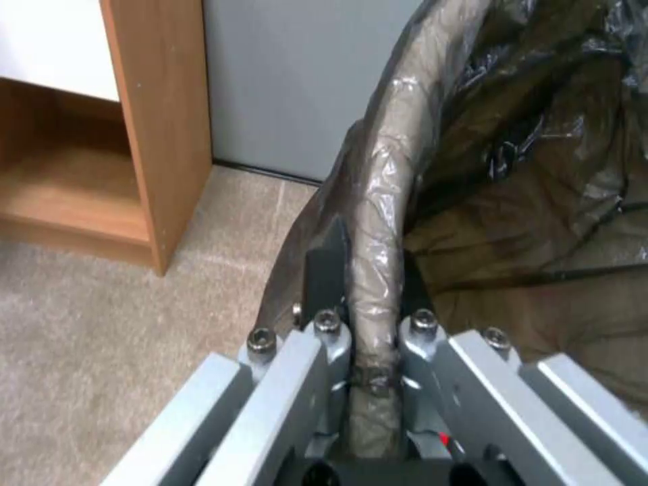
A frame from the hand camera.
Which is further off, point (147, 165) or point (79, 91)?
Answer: Point (147, 165).
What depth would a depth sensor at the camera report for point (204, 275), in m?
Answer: 0.639 meters.
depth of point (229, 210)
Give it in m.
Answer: 0.756 meters.
